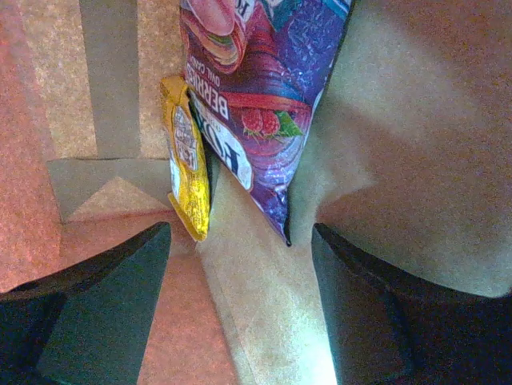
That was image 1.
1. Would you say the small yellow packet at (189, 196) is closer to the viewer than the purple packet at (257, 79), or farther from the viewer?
farther
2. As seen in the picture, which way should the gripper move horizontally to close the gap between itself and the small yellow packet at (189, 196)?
left
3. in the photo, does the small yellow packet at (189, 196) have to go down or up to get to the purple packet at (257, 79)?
up
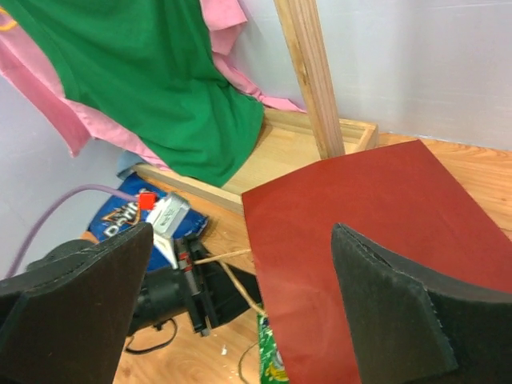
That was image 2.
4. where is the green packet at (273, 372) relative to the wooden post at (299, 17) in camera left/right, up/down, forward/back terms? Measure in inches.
left: 1.0, down: 14.6, forward: 1.0
